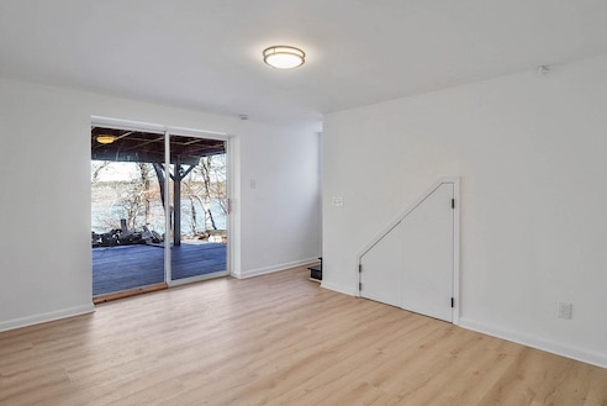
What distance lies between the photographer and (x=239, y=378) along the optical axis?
2544mm

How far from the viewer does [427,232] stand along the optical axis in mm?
3738

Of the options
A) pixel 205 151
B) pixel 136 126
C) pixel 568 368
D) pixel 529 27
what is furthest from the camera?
pixel 205 151

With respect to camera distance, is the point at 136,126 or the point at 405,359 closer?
the point at 405,359

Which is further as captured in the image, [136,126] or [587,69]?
[136,126]

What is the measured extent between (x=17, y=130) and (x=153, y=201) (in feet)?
5.59

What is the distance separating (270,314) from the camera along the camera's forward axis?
3.79 m

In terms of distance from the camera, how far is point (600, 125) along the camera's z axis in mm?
2666

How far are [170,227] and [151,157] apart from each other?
101 centimetres

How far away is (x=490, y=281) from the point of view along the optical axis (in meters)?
3.31

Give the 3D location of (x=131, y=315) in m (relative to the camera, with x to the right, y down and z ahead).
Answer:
(-1.87, 1.21, 3.80)

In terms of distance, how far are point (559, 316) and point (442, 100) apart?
226 centimetres

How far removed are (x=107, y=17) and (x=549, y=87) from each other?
11.3ft

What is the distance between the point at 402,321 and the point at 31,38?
13.2ft

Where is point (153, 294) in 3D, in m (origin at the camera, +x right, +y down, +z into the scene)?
(-1.94, 1.18, 4.52)

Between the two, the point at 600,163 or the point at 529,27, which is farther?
the point at 600,163

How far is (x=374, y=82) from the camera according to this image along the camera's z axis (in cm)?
338

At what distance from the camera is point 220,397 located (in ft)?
7.59

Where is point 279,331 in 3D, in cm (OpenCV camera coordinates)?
(-23, 123, 335)

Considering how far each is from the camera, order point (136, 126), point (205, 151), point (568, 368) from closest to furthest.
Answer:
point (568, 368), point (136, 126), point (205, 151)

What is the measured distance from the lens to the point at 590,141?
271 cm

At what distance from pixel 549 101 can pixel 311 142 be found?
393cm

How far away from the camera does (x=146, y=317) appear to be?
372cm
